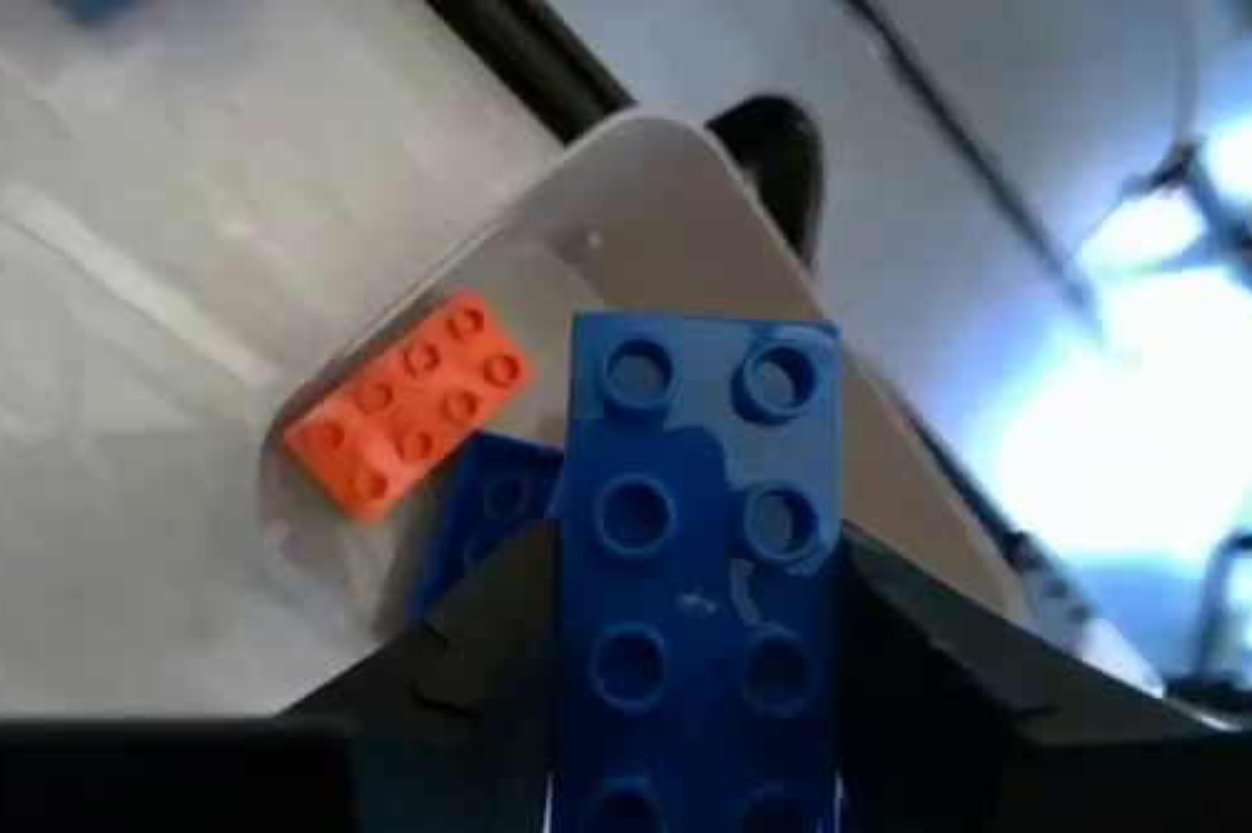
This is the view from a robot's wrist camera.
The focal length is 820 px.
Input: If a robot that mixes up left and right were told to grab the one on the right in this view, which of the long blue block at (x=694, y=567) or the orange block at (x=405, y=407) would it grab?
[A] the orange block [B] the long blue block
Output: A
Input: If the orange block at (x=405, y=407) were nudged slightly to the left in the image, would the gap between it and the long blue block at (x=694, y=567) in the photo shrink?
[A] yes [B] no
Output: B
Input: Cropping slivers off the image's upper edge, which object is lost sooner, the orange block at (x=405, y=407) or the long blue block at (x=694, y=567)?
[A] the orange block [B] the long blue block
Output: A
